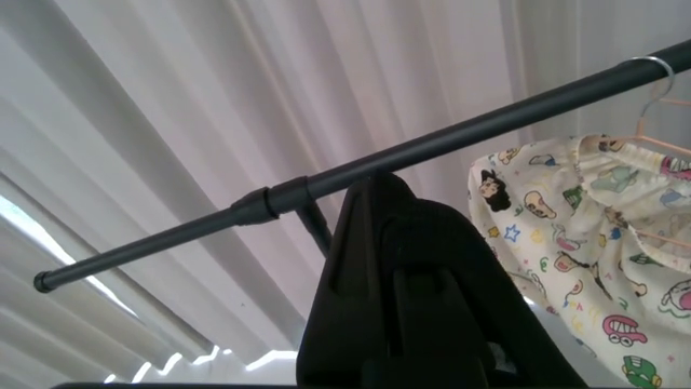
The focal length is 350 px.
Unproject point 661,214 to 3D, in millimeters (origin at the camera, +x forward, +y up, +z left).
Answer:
(395, -20, -362)

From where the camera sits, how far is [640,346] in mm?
511

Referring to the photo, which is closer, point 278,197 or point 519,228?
point 278,197

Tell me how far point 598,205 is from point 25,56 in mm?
993

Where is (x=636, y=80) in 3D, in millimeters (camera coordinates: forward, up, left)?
(324, 108, -274)

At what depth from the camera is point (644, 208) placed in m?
0.40

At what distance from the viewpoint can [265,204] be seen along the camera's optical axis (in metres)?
0.38

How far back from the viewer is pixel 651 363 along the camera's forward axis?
50.1 centimetres

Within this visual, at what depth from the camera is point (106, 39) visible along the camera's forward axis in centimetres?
66.1

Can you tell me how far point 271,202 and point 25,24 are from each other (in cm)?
64.9

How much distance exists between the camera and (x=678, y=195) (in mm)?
373

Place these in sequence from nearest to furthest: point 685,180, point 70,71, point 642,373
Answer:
point 685,180 < point 642,373 < point 70,71

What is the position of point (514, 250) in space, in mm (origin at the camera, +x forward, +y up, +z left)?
(577, -88, -283)

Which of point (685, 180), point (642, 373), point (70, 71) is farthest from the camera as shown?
point (70, 71)

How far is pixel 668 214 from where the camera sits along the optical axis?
0.39 metres

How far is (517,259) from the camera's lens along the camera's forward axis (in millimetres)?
585

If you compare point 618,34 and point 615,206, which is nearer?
point 615,206

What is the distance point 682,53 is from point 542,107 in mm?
123

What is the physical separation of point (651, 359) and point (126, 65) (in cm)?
101.7

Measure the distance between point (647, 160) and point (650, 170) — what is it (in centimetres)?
1.2

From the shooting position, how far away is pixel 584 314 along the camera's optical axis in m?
0.56

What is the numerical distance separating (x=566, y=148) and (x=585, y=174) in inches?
1.53

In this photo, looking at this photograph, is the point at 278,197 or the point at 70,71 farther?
the point at 70,71
